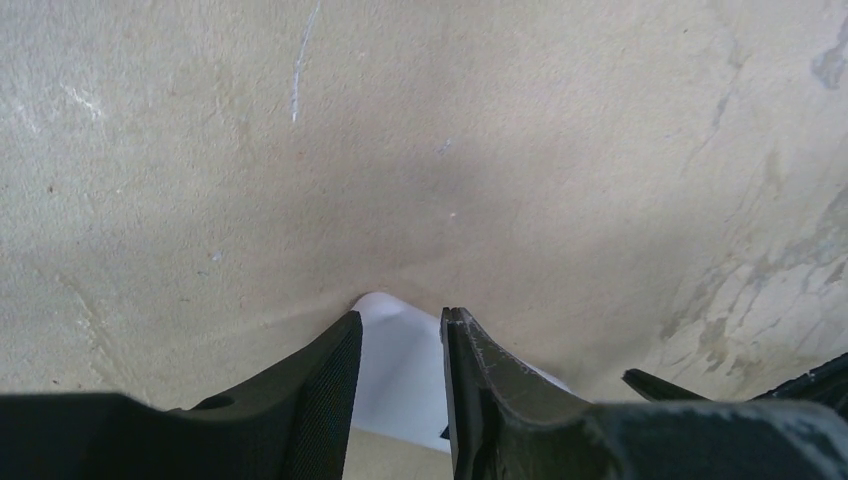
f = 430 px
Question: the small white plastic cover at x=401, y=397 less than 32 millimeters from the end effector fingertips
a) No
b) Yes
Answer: a

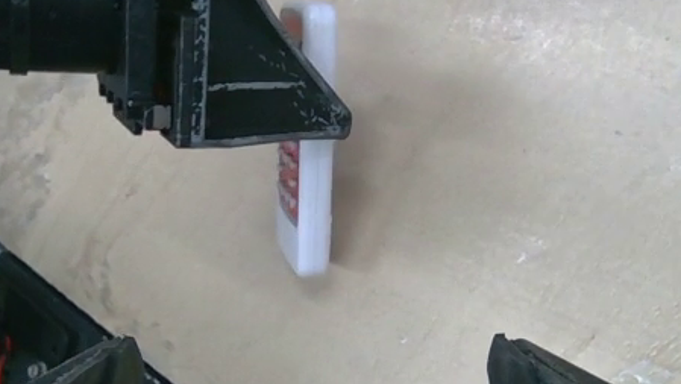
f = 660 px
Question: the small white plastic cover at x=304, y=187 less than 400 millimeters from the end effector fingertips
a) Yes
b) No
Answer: a

